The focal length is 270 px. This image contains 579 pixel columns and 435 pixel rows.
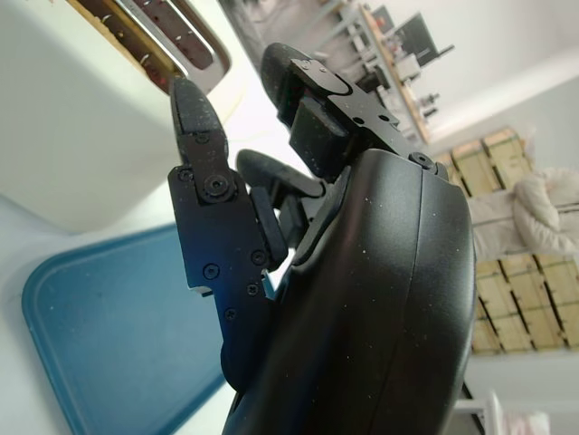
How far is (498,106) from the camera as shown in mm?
2237

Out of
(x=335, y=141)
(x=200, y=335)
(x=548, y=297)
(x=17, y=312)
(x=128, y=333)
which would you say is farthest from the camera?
(x=548, y=297)

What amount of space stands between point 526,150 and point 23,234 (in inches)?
114.49

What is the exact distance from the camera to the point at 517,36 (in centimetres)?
211.0

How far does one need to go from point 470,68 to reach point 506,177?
100.7 centimetres

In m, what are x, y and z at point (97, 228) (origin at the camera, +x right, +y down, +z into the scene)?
(-0.144, 0.013, 0.213)

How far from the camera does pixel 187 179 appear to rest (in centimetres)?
8.0

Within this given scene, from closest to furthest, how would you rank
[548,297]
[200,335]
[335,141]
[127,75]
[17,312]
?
1. [335,141]
2. [127,75]
3. [17,312]
4. [200,335]
5. [548,297]

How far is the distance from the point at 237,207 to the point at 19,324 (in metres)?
0.200

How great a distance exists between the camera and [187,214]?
0.076 metres

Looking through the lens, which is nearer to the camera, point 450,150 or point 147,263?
point 147,263

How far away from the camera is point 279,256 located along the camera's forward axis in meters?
0.077

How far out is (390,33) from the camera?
235.7cm

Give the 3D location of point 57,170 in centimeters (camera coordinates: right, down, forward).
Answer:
(-13.2, -2.5, 16.0)

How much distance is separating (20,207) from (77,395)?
0.140m

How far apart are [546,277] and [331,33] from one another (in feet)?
8.722

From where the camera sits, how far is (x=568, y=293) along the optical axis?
6.706ft

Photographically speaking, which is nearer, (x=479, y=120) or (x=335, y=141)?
(x=335, y=141)

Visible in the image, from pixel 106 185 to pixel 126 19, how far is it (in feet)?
0.315

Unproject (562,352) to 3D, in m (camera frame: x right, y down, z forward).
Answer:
(2.405, 1.192, 2.205)

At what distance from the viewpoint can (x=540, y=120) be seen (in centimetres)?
203.8

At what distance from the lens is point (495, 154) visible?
2183mm

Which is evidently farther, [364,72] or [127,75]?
[364,72]
